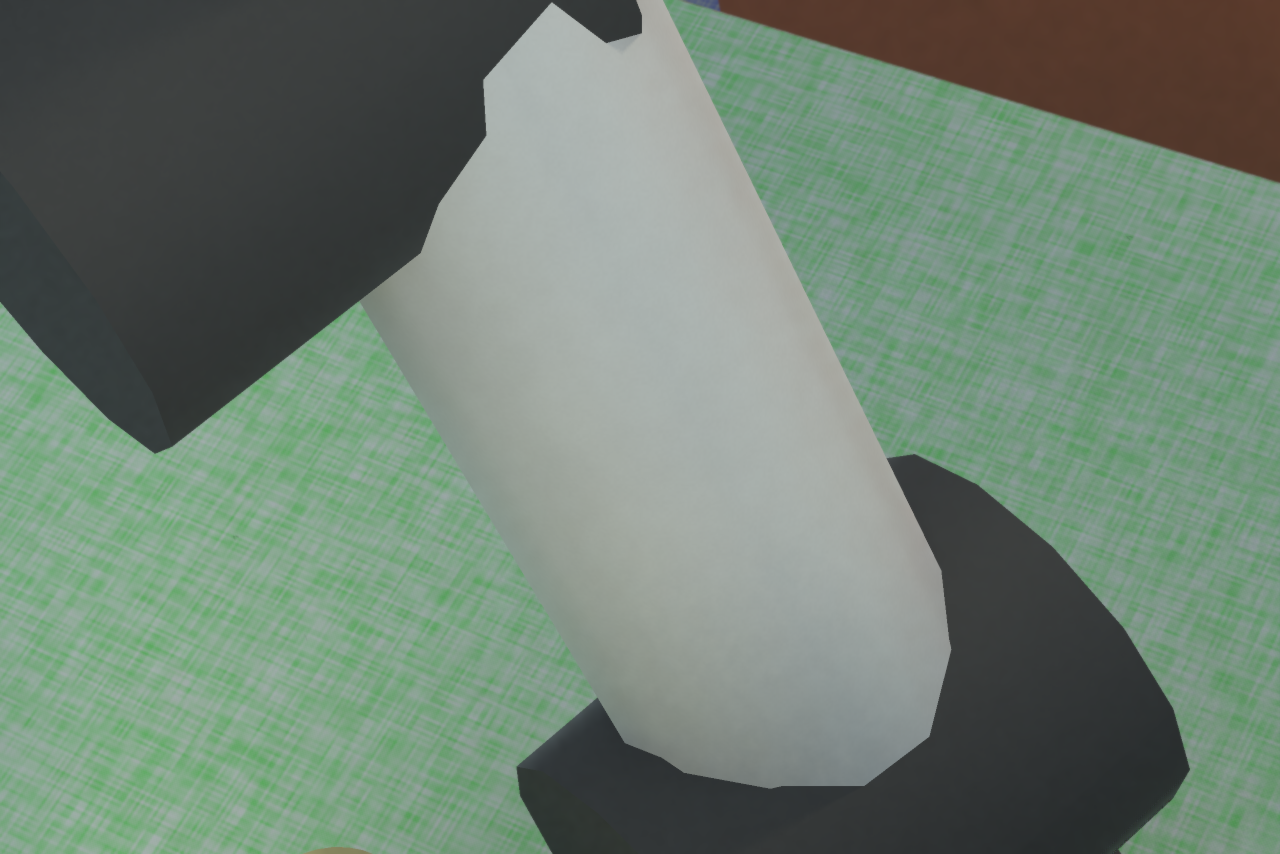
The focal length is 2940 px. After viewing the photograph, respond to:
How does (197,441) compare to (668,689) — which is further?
(197,441)

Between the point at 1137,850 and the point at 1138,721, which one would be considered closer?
the point at 1138,721

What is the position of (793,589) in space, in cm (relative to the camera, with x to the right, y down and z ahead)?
(2.7, 2.8, 51.4)

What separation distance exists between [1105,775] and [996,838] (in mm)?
26

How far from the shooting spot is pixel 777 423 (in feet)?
1.642

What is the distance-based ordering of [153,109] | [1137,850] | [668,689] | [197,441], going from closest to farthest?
1. [153,109]
2. [668,689]
3. [1137,850]
4. [197,441]

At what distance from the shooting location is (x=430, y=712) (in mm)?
750

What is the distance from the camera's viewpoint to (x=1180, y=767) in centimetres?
57.2

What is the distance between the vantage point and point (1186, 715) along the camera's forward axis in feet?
2.353

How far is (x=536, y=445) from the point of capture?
0.491 m

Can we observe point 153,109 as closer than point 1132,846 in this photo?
Yes

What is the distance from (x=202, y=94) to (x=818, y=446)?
13.7cm

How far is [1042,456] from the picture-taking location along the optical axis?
764 mm

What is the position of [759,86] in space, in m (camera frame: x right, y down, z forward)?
(0.035, -0.098, 0.848)

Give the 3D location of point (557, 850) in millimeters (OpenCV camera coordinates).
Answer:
(-17, 87, 600)

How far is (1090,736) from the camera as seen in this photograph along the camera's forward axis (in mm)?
553

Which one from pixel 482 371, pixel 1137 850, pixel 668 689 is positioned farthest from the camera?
pixel 1137 850

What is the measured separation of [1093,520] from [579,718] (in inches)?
8.70

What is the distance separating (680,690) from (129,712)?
27.9 centimetres

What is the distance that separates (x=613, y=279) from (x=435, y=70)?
1.99 inches

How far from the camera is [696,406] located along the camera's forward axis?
490mm

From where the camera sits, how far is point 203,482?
2.629 ft
